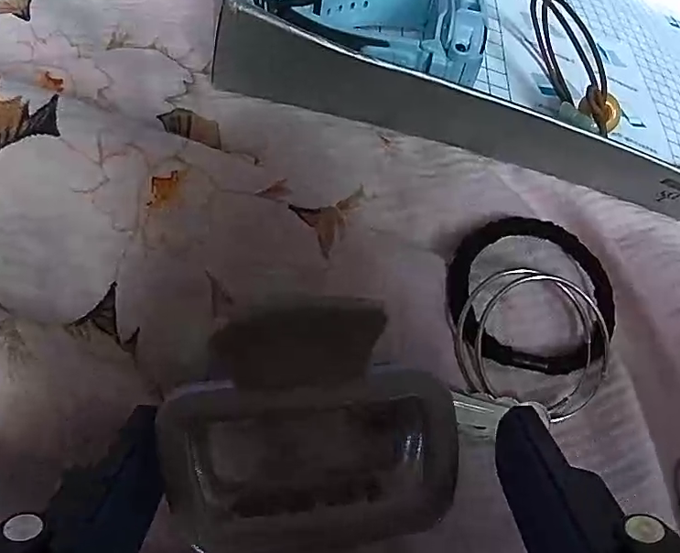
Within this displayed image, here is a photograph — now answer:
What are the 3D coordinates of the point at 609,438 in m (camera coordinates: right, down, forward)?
(0.081, 0.049, 0.151)

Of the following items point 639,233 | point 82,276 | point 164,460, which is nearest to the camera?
point 164,460

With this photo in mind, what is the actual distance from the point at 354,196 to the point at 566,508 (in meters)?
0.119

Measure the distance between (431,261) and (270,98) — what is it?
76mm

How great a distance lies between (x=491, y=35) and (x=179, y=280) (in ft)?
0.621

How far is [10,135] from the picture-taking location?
0.124 m

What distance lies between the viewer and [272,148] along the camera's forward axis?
0.569 feet

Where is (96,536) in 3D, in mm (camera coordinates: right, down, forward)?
(-37, 40, 74)

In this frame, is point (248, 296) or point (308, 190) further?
point (308, 190)

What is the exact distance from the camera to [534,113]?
0.172 meters

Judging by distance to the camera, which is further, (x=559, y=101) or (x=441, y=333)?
(x=559, y=101)

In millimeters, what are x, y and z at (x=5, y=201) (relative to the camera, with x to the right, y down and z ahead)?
(-86, -19, 125)

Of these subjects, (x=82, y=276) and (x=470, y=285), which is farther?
(x=470, y=285)

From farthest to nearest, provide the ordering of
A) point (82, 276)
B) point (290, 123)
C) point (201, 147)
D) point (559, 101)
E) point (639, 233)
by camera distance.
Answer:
point (559, 101) > point (639, 233) > point (290, 123) > point (201, 147) > point (82, 276)

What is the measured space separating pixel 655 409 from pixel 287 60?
0.547 feet

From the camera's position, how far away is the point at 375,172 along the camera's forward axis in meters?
0.182

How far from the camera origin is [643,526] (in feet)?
0.236

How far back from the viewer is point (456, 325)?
161 mm

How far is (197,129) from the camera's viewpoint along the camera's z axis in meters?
0.168

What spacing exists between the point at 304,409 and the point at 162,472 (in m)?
0.031

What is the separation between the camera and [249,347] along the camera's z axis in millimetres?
107

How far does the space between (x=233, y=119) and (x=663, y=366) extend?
171 millimetres

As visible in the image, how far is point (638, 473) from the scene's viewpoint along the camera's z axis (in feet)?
0.471
